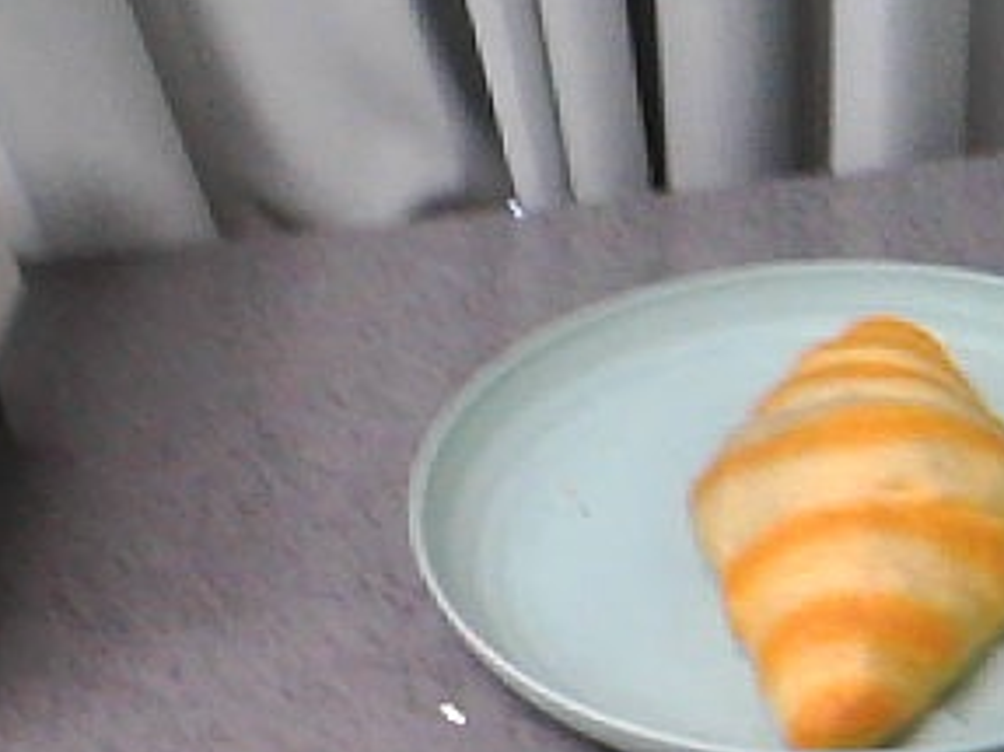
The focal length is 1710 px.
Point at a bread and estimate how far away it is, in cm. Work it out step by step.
Position in the image: (879, 526)
Opposite edges: (738, 636), (1001, 423)
Size in pixels = √((1001 − 738)² + (636 − 423)²) = 338 px
Actual size ≈ 7.7 cm
Distance = focal length × actual size ÷ size in pixels = 1710 × 7.7 ÷ 338 = 39.0 cm
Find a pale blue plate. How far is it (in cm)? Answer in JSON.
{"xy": [557, 561], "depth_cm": 45.0}
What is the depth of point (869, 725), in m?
0.36
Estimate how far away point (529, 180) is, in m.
0.62
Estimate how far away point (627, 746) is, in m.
0.37
